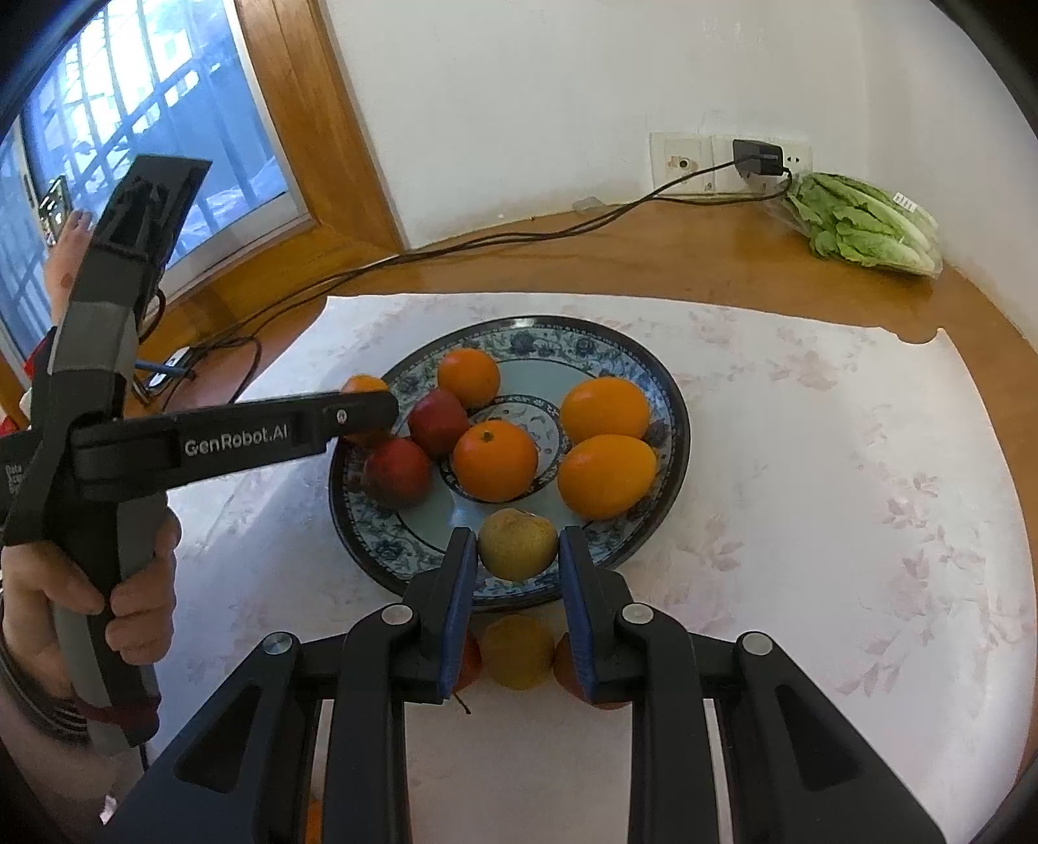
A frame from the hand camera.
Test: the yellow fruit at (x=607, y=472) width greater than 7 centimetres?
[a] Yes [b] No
[b]
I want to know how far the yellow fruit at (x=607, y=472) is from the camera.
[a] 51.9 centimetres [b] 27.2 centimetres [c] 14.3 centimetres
[c]
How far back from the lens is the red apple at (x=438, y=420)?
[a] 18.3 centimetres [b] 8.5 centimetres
[a]
